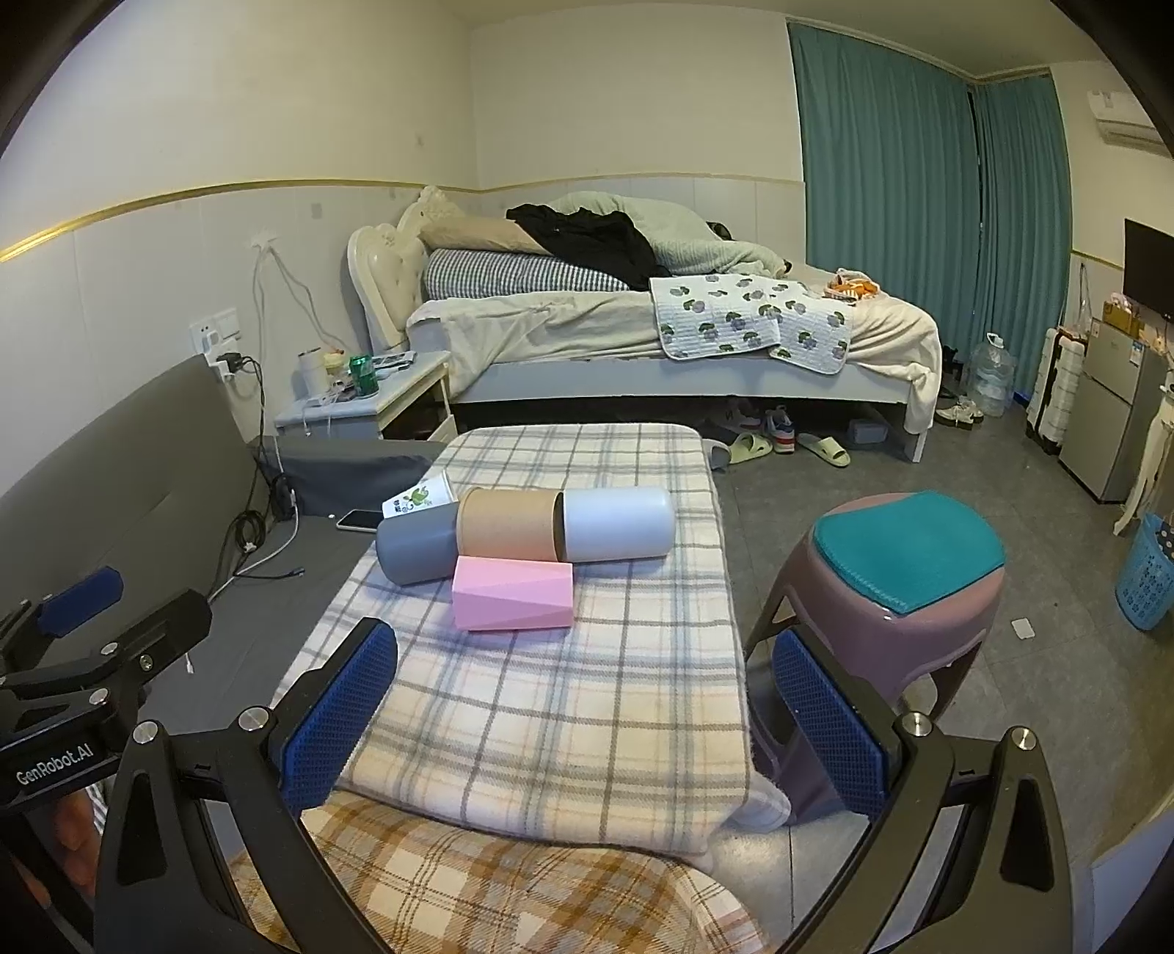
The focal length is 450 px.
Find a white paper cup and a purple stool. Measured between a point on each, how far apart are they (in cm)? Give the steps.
White paper cup: pixel (605, 521), depth ~ 40.9 cm
Purple stool: pixel (882, 647), depth ~ 40.3 cm
Gap across the image ~ 34.3 cm
Depth gap = 40.9 - 40.3 = 0.6 cm
Straight-line distance = sqrt(gap across the image**2 + depth gap**2) = sqrt(34.3**2 + 0.6**2) = 34.3 cm
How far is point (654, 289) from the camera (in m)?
1.393
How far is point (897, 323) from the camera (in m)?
1.221
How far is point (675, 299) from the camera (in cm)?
135.8
